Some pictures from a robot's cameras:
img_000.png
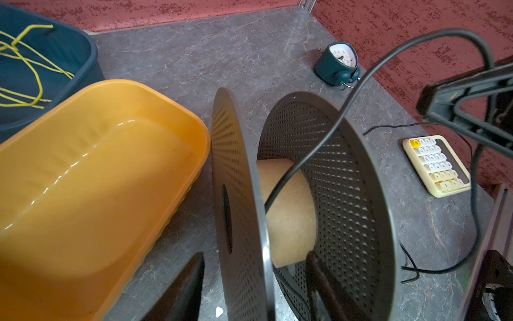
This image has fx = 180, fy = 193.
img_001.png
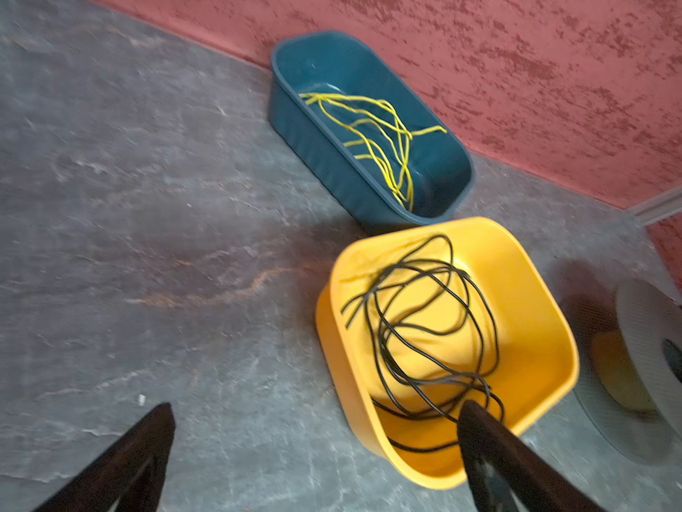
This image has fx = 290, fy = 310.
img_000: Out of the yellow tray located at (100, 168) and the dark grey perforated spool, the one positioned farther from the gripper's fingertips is the yellow tray.
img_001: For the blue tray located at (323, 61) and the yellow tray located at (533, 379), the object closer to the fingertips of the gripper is the yellow tray.
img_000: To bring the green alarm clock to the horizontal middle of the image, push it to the left.
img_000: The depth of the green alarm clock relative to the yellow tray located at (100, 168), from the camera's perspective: farther.
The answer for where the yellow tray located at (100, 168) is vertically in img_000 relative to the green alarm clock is down.
